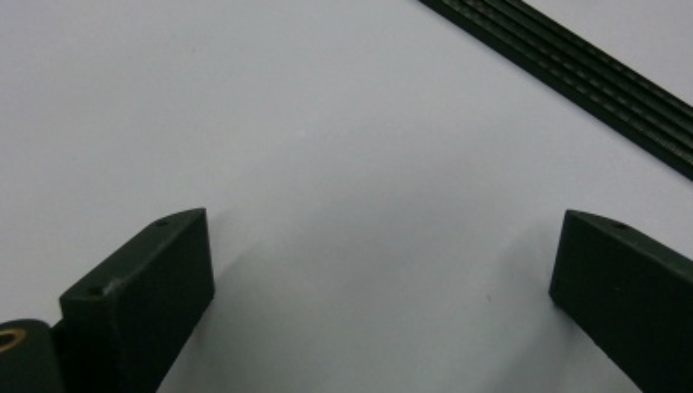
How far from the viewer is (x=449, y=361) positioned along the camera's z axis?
0.094 meters

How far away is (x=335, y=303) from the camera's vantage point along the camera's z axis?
0.100m

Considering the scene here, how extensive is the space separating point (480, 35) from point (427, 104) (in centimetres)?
3.7

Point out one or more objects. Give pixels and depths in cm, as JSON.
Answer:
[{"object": "strip", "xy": [598, 73], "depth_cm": 13.0}]

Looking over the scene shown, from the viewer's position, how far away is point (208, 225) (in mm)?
109

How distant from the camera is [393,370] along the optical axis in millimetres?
93

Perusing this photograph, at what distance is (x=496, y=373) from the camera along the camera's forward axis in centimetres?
9.2

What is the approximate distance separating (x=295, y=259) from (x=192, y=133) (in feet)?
0.178

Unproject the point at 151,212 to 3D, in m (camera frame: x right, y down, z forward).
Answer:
(-0.056, 0.005, 0.112)

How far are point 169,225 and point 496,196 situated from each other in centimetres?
8.6

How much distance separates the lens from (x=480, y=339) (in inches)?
3.77

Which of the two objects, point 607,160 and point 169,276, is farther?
point 607,160

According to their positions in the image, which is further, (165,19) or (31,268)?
(165,19)

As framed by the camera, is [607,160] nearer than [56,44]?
Yes

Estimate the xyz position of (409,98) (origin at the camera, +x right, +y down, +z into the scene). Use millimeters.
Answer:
(21, -32, 130)

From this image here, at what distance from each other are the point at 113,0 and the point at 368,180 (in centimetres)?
12.7

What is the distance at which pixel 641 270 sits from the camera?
0.217 ft

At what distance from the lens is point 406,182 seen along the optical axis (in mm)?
116
